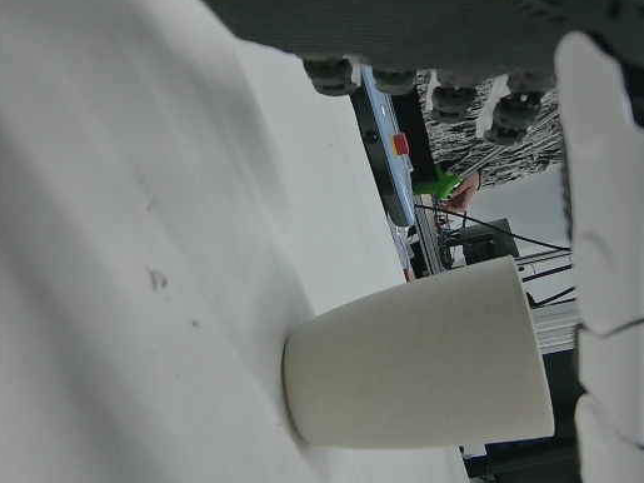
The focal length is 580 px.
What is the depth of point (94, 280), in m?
0.140
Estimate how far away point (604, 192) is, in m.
0.088
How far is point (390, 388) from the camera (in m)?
0.223
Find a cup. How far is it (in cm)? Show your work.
Pixel: (418, 357)
Opposite edges: (393, 288), (429, 447)
Apparent span = √((429 - 393)² + (447 - 288)²) = 163 px
Physical span ≈ 6.5 cm
Distance from the camera = focal length × physical span / apparent span = 580 × 6.5 / 163 = 23.1 cm
